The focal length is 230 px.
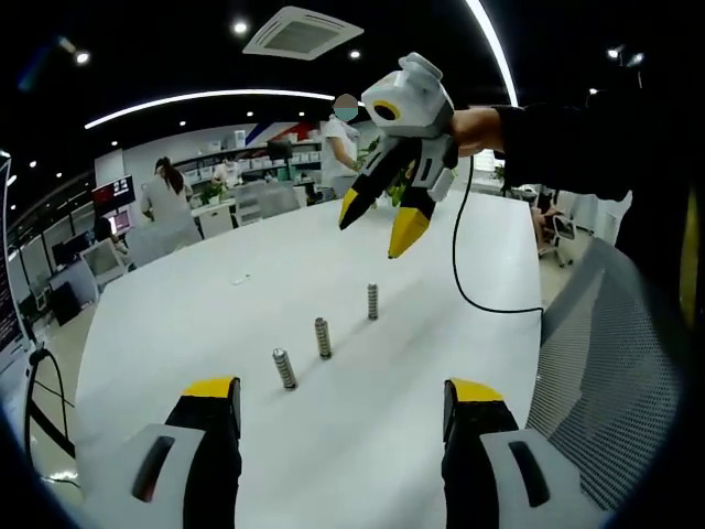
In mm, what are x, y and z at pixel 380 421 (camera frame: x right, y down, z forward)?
(34, 146, 196)

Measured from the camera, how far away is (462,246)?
1.938 ft

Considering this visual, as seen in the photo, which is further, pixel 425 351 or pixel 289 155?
pixel 289 155

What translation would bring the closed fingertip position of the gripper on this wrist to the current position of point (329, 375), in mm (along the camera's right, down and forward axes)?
(-23, 62, 143)

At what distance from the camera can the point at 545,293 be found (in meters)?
1.683

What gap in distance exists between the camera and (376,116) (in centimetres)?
19.8

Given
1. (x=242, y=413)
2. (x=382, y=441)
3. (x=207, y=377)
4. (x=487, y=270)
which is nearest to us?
(x=382, y=441)

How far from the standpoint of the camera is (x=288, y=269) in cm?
54.7

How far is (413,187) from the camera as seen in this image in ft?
0.652

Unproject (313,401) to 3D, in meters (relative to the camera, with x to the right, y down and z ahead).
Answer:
(-0.036, 0.138, 0.224)

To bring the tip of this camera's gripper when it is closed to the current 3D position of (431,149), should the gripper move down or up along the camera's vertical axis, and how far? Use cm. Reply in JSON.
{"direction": "up", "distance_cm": 17.9}

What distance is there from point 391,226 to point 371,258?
0.997 ft

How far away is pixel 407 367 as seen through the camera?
0.257m

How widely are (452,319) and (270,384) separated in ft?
0.896

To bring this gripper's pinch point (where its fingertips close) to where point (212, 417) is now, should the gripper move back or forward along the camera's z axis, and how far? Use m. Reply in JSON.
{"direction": "back", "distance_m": 0.050}

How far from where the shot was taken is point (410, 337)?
304 mm

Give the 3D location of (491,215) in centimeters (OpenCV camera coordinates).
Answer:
(69.3, -27.9, 93.1)

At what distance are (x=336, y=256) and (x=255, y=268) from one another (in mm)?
214

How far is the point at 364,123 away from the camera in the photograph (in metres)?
5.169

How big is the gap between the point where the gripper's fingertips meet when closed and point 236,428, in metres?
0.065

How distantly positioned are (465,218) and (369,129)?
5.431 meters

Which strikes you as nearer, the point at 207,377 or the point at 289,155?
the point at 207,377

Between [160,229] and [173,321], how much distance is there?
36.59 inches

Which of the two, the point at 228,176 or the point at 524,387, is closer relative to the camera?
the point at 524,387

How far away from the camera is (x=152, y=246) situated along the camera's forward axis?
88.0 cm

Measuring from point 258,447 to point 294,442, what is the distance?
3.8 centimetres

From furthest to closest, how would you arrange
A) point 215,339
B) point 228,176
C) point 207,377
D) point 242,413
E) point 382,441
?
1. point 228,176
2. point 215,339
3. point 207,377
4. point 242,413
5. point 382,441
